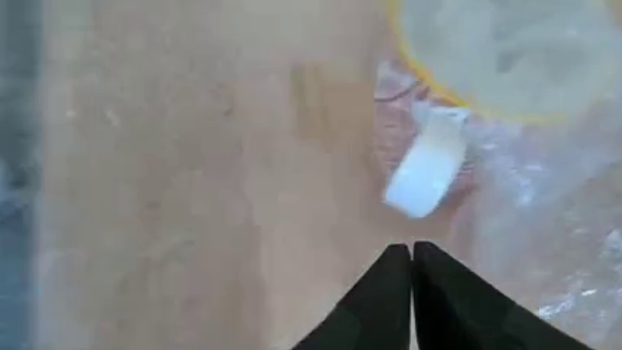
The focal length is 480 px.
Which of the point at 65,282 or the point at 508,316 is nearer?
the point at 508,316

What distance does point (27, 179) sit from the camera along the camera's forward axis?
0.767ft

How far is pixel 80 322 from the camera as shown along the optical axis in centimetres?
21.1

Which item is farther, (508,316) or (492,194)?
(492,194)

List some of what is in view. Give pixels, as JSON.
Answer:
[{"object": "mug", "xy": [500, 27]}]

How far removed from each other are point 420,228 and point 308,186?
0.06m

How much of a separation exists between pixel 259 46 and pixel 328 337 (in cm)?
22.3

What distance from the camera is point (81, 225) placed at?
22.6cm

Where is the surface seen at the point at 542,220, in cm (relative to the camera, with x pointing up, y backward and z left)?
(-2.4, -23.6, -12.1)

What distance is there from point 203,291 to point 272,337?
0.120 feet

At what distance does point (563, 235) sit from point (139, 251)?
0.21 metres

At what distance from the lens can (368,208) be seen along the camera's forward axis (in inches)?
9.19

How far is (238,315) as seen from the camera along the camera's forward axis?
21.3cm

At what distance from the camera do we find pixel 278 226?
0.23 metres

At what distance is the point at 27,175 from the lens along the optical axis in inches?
9.24

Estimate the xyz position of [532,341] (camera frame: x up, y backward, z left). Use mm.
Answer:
(-22, -58, -29)

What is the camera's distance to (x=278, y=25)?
0.27 metres
